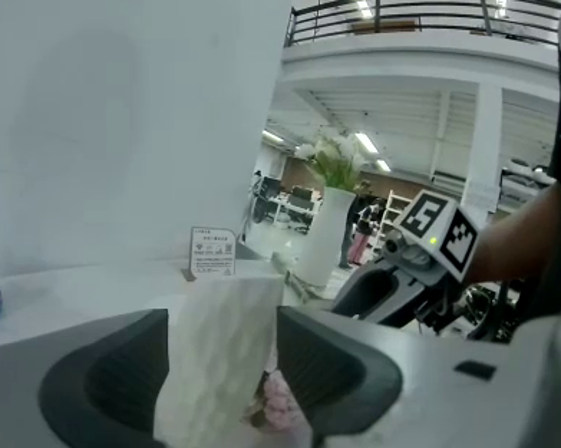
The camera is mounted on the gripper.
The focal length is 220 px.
Is pixel (x=198, y=125) nearer to the point the photo was taken from than pixel (x=296, y=45)?
yes

Tell me how far into the scene pixel (x=284, y=94) sits, measured from the camera. Measure in meters.
3.2 meters

Pixel (x=379, y=117) is how far from the camera, in meters?
3.5 meters

